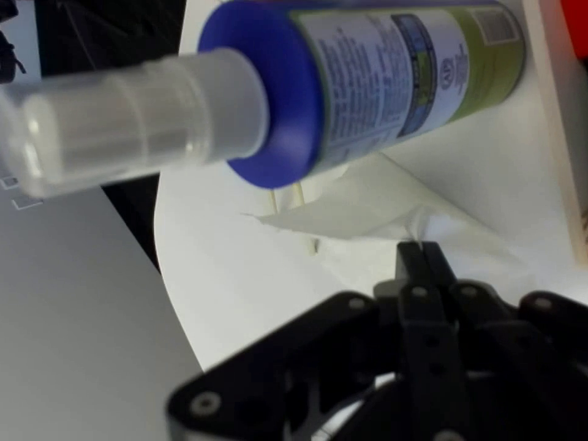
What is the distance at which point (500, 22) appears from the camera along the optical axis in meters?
0.180

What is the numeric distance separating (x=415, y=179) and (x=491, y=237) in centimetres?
5.5

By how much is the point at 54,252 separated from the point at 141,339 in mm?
703

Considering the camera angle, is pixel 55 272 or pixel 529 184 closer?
pixel 529 184

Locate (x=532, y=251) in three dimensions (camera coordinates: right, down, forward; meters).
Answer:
(0.123, 0.016, 0.222)

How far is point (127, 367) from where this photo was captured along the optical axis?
251.7 cm

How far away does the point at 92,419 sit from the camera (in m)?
2.317

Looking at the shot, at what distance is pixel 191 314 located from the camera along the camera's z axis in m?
0.570

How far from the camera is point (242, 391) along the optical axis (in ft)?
0.295

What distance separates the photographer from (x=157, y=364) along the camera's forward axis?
8.527ft

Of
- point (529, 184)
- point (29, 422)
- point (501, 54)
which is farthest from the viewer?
point (29, 422)

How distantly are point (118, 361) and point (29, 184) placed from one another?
268.8cm

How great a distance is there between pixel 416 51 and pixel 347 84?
3.6cm

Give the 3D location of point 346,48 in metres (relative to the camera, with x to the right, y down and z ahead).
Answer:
(0.014, -0.045, 0.116)

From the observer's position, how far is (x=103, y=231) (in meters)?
2.957

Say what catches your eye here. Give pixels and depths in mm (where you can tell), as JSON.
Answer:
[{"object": "paper towel", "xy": [338, 211]}, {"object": "blue spray bottle", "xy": [369, 79], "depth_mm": 121}]

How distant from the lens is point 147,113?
0.097m

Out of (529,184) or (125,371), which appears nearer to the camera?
(529,184)
